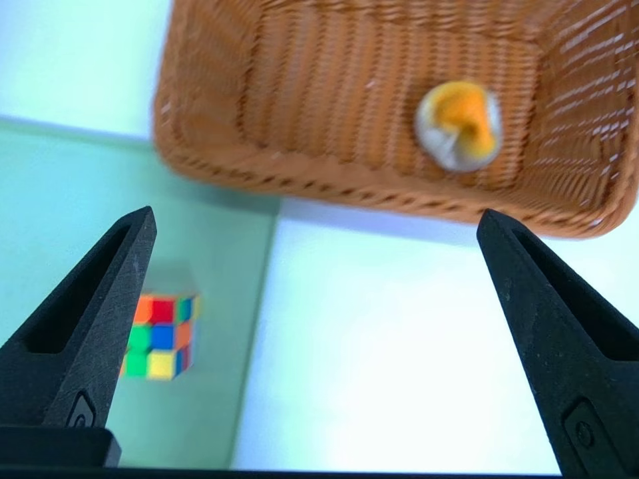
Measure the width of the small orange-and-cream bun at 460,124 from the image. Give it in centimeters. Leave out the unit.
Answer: 6.1
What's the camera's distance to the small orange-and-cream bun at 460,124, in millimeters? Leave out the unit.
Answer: 317
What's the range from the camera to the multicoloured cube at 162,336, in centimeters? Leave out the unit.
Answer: 29.6
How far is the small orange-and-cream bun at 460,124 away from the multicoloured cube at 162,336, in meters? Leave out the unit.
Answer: 0.262
